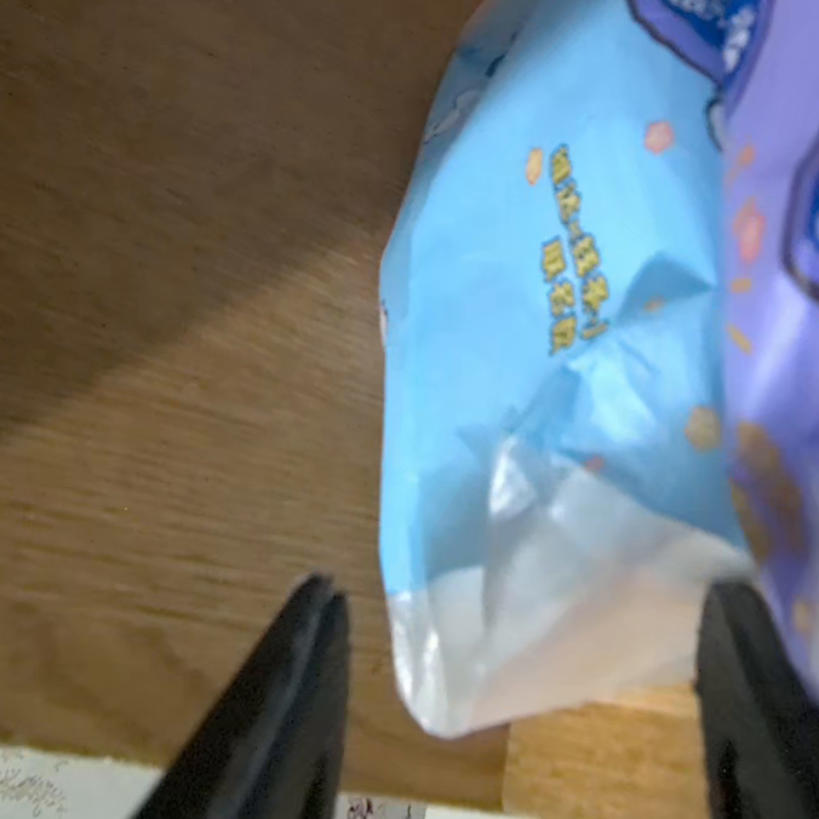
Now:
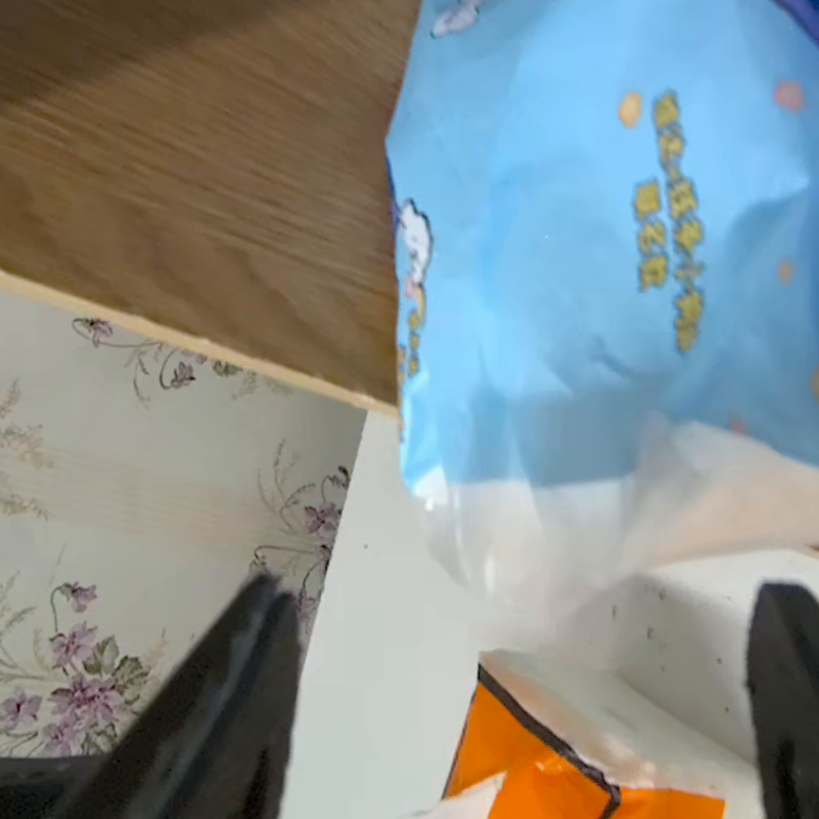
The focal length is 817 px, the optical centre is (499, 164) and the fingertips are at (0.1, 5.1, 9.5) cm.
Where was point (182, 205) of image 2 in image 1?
[82, 588]
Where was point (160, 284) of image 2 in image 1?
[51, 697]
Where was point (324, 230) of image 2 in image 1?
[264, 580]
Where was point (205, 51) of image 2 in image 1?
[120, 390]
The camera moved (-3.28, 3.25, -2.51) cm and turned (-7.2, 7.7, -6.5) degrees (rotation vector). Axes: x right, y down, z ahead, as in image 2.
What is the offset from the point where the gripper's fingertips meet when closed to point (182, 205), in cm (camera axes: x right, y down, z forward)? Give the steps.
Same point in image 1: (82, 588)
Lens distortion: small
Without the rotation = (82, 588) rotated by (7.2, -7.7, 6.5) degrees = (-82, 438)
Disparity in x = -82 - 182 = -264 px
Pixels from centre = -82 - 499 = -581 px
Depth = (focal length × move right - pixels from centre × move ahead) / disparity = (817 × (-3.28) - (-581) × (-2.51)) / (-264) = (-2679.76 - 1458.31) / (-264) = -4138.07 / (-264) = 15.7 cm
Right of the camera = (x - centre x) × depth / focal length = (182 - 499) × 15.7 / 817 = -6.1 cm
Down from the camera = (y - centre y) × depth / focal length = (205 - 164) × 15.7 / 817 = 0.8 cm
Offset = (right, down, depth) - fingertips = (-6.1, 0.8, 15.7) - (0.1, 5.1, 9.5) = (-6.2, -4.3, 6.2) cm
Between the fingers? no
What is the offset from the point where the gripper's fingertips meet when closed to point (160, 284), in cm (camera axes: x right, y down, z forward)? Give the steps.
Same point in image 1: (51, 697)
Lens distortion: small
Without the rotation = (51, 697) rotated by (7.2, -7.7, 6.5) degrees = (-121, 541)
Disparity in x = -121 - 160 = -281 px
Pixels from centre = -121 - 499 = -620 px
Depth = (focal length × move right - pixels from centre × move ahead) / disparity = (817 × (-3.28) - (-620) × (-2.51)) / (-281) = (-2679.76 - 1556.2) / (-281) = -4235.96 / (-281) = 15.1 cm
Right of the camera = (x - centre x) × depth / focal length = (160 - 499) × 15.1 / 817 = -6.3 cm
Down from the camera = (y - centre y) × depth / focal length = (284 - 164) × 15.1 / 817 = 2.2 cm
Offset = (right, down, depth) - fingertips = (-6.3, 2.2, 15.1) - (0.1, 5.1, 9.5) = (-6.4, -2.9, 5.6) cm
Between the fingers? no
